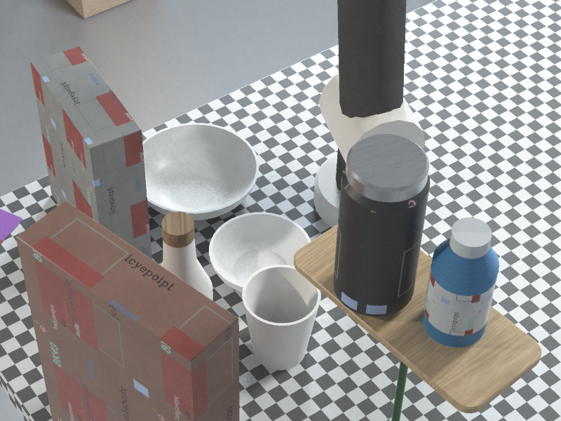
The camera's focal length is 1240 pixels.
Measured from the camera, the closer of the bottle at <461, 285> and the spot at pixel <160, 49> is the bottle at <461, 285>.
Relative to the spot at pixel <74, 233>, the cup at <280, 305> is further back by 28 cm.
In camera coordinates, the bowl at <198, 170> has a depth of 150 cm.
